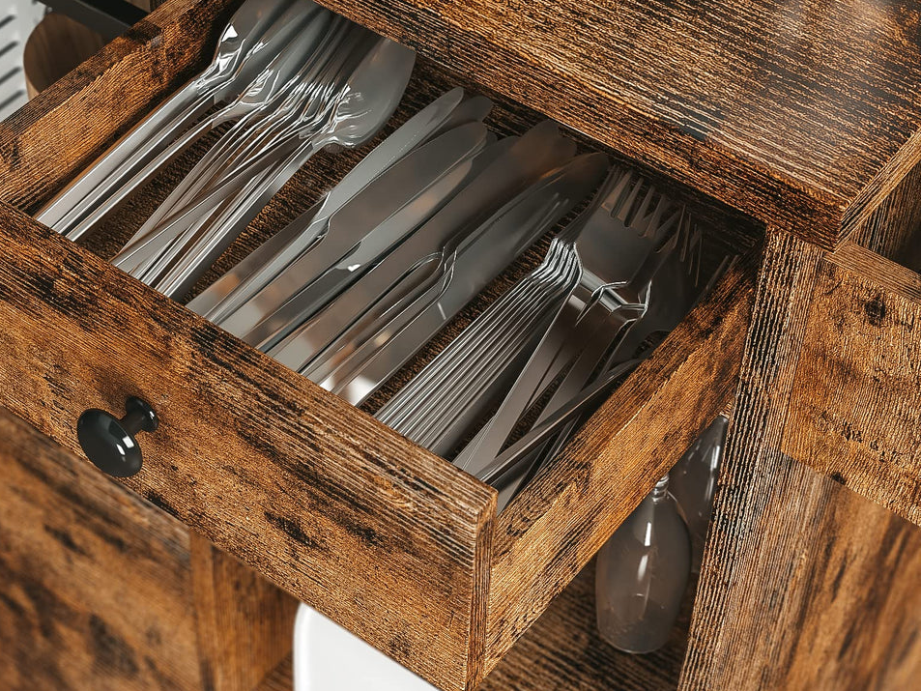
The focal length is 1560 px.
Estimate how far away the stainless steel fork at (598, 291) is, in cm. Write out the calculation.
Edges: (636, 172), (476, 474)
Real size parallel to the image plane: about 15.8 cm
Size in the image = sqrt((636 - 476)^2 + (474 - 172)^2) = 342 px
Distance from the camera = focal length * real size / size in the image = 1560 * 15.8 / 342 = 72.1 cm
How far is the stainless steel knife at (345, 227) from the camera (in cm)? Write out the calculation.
Edges: (237, 336), (486, 126)
Real size parallel to the image plane: about 15.5 cm
Size in the image = sqrt((486 - 237)^2 + (336 - 126)^2) = 326 px
Distance from the camera = focal length * real size / size in the image = 1560 * 15.5 / 326 = 74.2 cm
